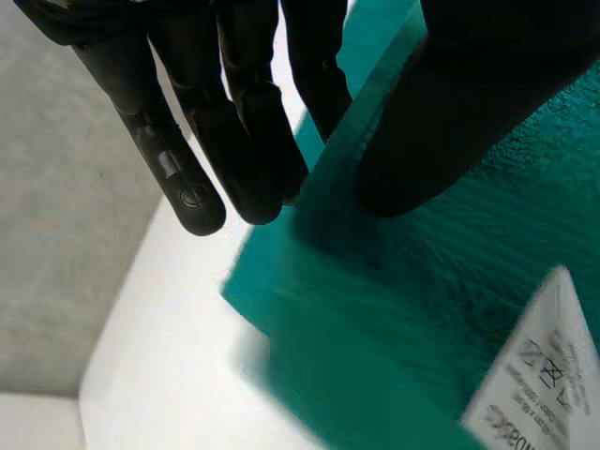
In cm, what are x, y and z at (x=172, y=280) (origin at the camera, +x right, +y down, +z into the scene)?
(-15.3, 6.3, 43.9)

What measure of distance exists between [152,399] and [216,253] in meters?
0.16

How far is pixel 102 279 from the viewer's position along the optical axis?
624 millimetres

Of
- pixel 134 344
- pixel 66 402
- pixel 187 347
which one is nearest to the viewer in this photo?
pixel 187 347

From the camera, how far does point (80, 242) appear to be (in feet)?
1.96

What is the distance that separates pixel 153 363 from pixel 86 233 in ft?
1.01

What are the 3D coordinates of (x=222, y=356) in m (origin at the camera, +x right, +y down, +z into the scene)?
(-0.064, 0.105, 0.299)

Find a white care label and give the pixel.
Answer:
(539, 383)

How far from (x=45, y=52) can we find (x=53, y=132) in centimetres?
11.5

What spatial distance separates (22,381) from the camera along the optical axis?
0.58 meters

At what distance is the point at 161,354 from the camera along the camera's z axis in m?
0.39

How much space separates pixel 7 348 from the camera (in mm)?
560

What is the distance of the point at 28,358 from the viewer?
0.58 m

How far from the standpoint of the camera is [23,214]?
0.55m

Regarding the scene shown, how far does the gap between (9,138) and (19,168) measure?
0.141ft

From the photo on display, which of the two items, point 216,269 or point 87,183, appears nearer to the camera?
point 216,269

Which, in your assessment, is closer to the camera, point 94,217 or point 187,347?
point 187,347

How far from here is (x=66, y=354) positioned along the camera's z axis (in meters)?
0.61
